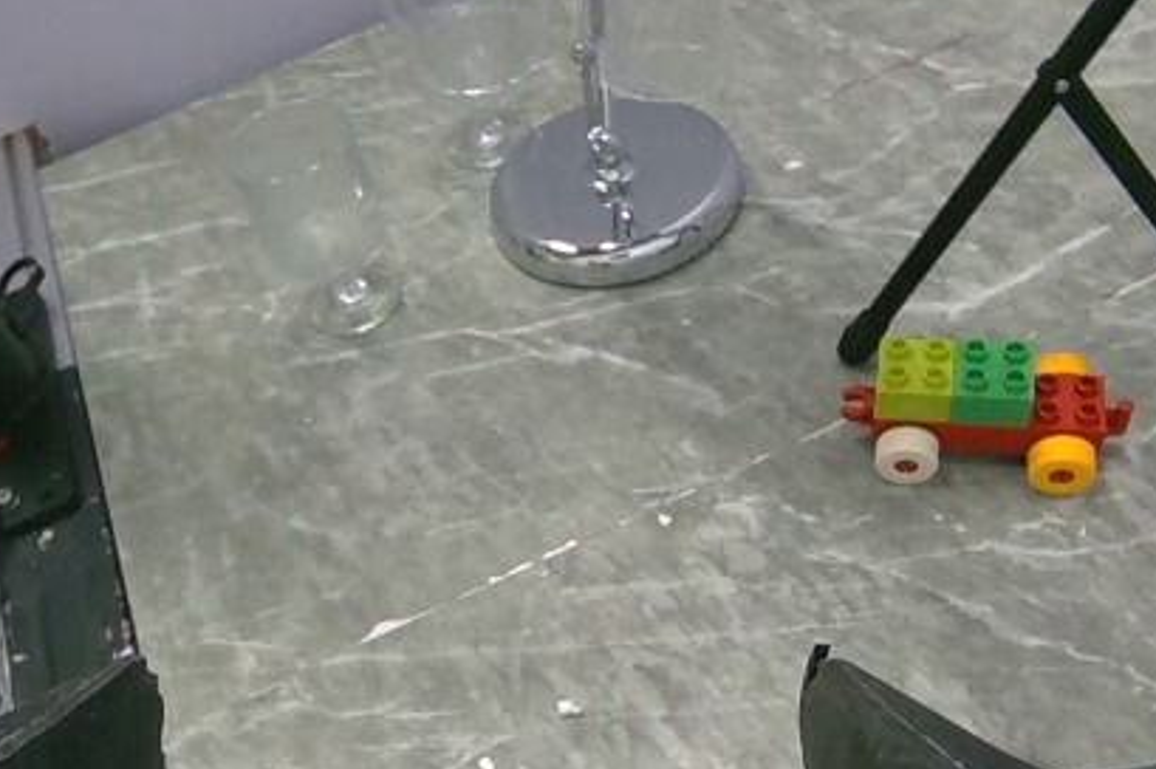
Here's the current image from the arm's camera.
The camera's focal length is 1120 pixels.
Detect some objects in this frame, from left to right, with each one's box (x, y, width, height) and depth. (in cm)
clear wine glass: [223, 99, 178, 237]; 59.5 cm
toy brick car: [842, 339, 291, 156]; 47.6 cm
blue toy brick: [952, 339, 82, 88]; 47.1 cm

